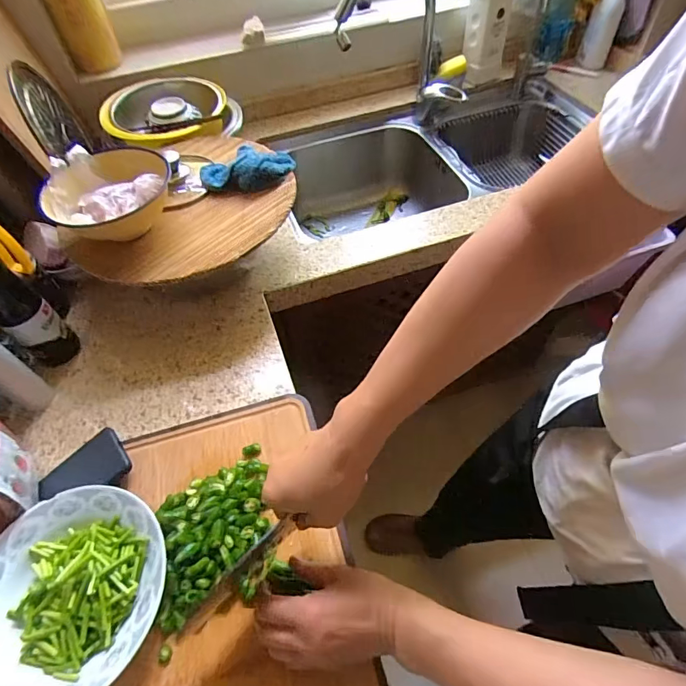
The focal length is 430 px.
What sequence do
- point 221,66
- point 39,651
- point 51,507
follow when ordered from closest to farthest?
point 39,651, point 51,507, point 221,66

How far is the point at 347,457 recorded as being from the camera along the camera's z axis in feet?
1.127

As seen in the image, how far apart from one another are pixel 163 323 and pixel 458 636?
56.9 centimetres

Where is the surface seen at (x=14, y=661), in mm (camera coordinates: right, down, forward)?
(-304, 294, 402)

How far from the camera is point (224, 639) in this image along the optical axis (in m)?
0.418

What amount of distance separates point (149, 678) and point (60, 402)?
0.370m

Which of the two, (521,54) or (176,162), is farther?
(521,54)

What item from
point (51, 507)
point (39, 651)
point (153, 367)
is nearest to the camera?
point (39, 651)

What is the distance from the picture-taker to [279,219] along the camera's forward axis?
634 mm

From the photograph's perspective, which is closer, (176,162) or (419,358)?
(419,358)

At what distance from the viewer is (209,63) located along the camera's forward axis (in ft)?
2.871

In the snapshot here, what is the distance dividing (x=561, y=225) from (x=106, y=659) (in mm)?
519

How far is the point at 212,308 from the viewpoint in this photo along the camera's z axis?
0.698 m

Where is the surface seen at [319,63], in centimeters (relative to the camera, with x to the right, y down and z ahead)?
(-5.2, -61.9, 96.2)

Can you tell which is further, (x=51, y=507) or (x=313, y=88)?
(x=313, y=88)

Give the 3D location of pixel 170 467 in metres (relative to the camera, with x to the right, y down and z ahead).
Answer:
(-0.207, 0.149, 0.523)

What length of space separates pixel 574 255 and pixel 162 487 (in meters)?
0.483

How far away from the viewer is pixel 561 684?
0.266m

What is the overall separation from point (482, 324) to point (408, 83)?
978mm

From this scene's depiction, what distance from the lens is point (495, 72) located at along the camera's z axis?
104.8 cm

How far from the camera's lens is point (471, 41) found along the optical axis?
1006mm

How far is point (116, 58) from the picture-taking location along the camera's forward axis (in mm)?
913

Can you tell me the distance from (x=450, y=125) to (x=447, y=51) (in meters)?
0.167
